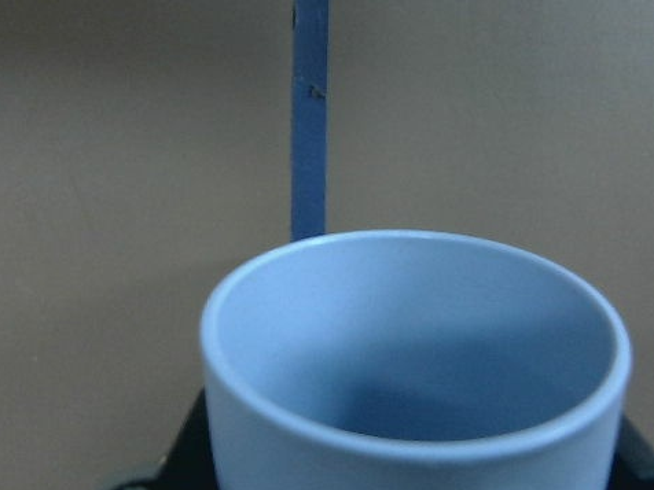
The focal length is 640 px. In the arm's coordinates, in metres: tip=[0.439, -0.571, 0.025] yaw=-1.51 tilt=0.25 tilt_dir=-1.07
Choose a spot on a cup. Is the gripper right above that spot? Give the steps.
Cup: pixel (389, 367)
Going straight down, the gripper lands at: (395, 407)
Error right in the picture ≈ -0.005 m
Error up in the picture ≈ 0.014 m
Picture right, in the arm's axes = (cos(yaw), sin(yaw)) = (cos(-1.51), sin(-1.51)) = (0.061, -0.998)
Picture up, in the arm's axes = (-sin(yaw), cos(yaw)) = (0.998, 0.061)
Move = error right × picture right + error up × picture up = -0.005 × (0.061, -0.998) + 0.014 × (0.998, 0.061) = (0.014, 0.006) m
Target = tip + move = (0.439, -0.571) + (0.014, 0.006) = (0.453, -0.565) m
Length of the move = √(0.014² + 0.006²) = 0.015 m
Lined up (within 0.02 m)? 0.015 < 0.02, so yes
